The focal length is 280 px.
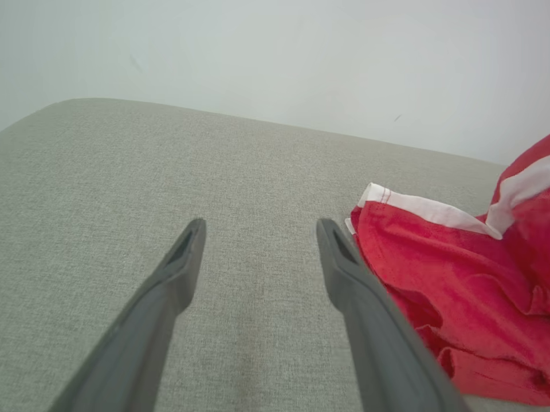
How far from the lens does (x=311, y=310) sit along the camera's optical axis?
0.189 m

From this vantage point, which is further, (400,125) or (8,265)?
(400,125)

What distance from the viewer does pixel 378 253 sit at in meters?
0.223

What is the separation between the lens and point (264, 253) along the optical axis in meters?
0.212

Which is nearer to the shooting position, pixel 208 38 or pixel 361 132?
pixel 208 38

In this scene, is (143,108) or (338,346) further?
(143,108)

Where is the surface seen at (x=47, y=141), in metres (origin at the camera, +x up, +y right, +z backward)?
(0.070, -0.246, -0.279)

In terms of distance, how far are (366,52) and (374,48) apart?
1.5cm

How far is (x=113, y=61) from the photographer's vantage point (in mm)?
515

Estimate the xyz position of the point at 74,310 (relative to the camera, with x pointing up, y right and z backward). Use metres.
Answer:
(-0.063, -0.120, -0.159)

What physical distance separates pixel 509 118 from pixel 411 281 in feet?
2.185

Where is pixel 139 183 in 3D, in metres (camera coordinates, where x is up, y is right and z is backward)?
(0.020, -0.123, -0.244)

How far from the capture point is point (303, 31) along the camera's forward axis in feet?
1.673

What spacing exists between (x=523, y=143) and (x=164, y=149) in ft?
2.707

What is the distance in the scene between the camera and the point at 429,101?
0.608 meters

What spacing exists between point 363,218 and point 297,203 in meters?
0.060

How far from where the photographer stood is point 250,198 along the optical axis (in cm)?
25.4

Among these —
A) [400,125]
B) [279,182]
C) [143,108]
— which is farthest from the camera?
[400,125]

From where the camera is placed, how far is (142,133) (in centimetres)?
31.8

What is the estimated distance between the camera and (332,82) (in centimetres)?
57.0

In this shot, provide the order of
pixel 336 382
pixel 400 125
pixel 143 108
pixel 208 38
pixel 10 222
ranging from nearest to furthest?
pixel 336 382 < pixel 10 222 < pixel 143 108 < pixel 208 38 < pixel 400 125

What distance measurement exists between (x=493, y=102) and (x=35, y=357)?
2.732 ft

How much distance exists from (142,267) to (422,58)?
0.626m
